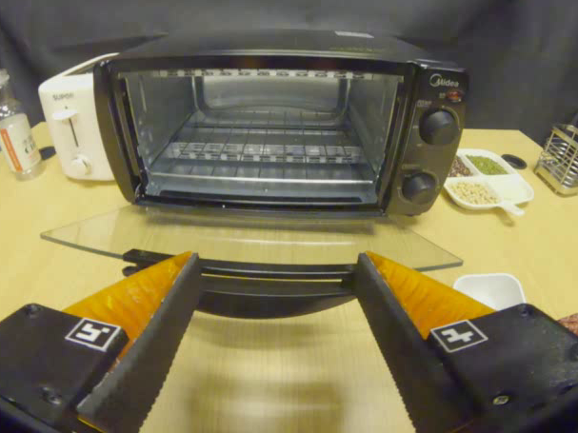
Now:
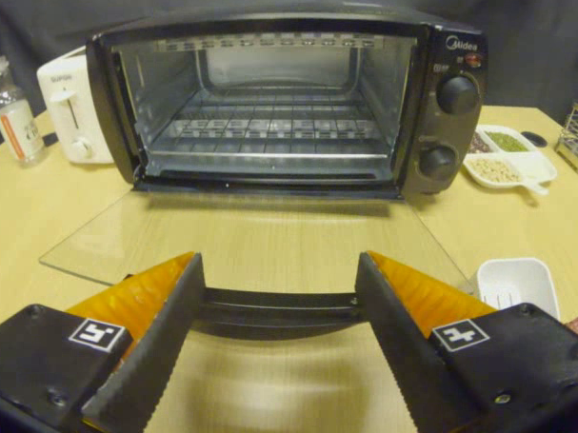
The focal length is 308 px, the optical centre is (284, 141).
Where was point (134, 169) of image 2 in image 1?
[135, 189]
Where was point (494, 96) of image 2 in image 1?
[477, 119]
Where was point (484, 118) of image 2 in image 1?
[465, 142]
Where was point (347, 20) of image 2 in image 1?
[338, 58]
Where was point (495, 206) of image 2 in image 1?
[473, 226]
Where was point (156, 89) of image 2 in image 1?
[156, 113]
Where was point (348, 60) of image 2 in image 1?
[338, 87]
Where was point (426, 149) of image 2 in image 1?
[408, 176]
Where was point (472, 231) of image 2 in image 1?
[450, 249]
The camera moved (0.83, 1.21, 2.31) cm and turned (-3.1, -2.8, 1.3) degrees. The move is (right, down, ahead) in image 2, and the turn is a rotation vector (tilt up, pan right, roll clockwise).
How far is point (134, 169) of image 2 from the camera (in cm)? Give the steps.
Match in image 1: (135, 189)
Lens distortion: too large to triangulate
Depth ~ 28.0 cm
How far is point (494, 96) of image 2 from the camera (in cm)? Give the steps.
Match in image 1: (477, 119)
Lens distortion: too large to triangulate
Depth ~ 59.8 cm
